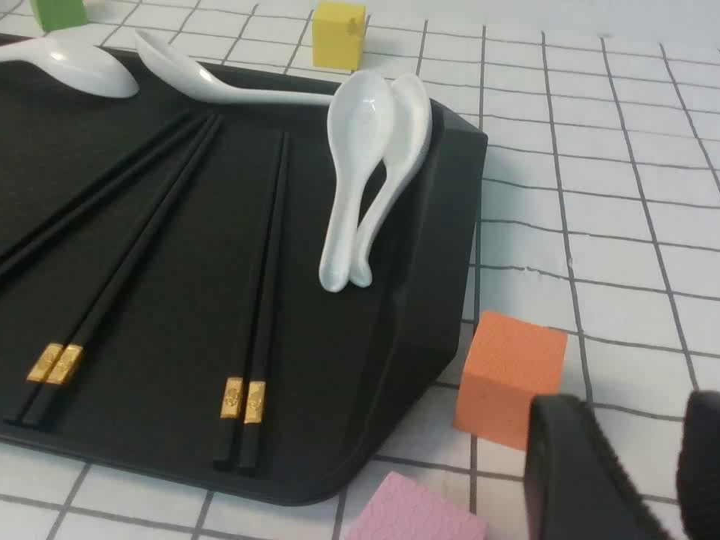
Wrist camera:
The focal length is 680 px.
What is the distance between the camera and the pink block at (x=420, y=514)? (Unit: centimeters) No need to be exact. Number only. 23
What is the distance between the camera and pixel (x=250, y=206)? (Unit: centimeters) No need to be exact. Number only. 40
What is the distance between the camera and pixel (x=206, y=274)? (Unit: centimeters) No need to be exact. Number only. 36
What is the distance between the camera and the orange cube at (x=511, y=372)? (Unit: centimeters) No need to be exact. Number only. 27
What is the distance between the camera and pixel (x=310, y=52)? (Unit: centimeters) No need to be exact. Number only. 57
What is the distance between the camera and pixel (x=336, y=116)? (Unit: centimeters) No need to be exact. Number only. 40
